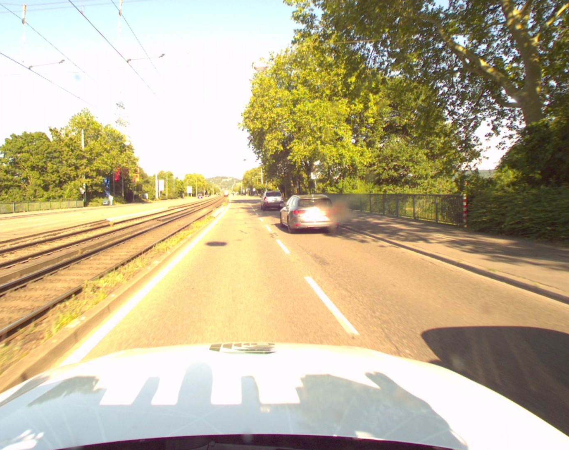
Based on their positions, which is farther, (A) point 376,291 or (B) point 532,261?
(B) point 532,261

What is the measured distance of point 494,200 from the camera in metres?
13.5

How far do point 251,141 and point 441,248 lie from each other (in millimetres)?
42362

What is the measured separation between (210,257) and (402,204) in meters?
13.6

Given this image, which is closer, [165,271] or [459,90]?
[165,271]

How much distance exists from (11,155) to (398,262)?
58245 mm

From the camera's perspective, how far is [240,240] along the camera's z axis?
12879mm

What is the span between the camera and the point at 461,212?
50.8ft

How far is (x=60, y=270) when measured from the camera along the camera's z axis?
8964 millimetres

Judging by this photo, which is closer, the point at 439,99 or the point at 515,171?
the point at 515,171

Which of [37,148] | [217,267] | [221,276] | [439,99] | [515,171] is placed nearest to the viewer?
[221,276]

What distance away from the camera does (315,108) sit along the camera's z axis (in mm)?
42402

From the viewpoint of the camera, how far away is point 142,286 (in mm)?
6502

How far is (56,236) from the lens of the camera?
14963mm

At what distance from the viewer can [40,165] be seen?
161 feet

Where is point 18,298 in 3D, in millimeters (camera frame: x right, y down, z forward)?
(-4697, 1290, 6673)

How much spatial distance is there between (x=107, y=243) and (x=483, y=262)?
1145 centimetres

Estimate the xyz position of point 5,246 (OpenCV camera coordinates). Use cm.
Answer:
(-957, 76, 1280)

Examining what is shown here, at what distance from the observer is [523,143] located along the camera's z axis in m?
13.1

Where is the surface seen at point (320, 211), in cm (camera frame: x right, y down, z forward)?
(114, -49, 1374)

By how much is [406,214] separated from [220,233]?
966cm

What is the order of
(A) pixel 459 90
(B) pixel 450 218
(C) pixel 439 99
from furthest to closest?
(A) pixel 459 90 > (C) pixel 439 99 > (B) pixel 450 218

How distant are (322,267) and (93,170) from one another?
6338 centimetres
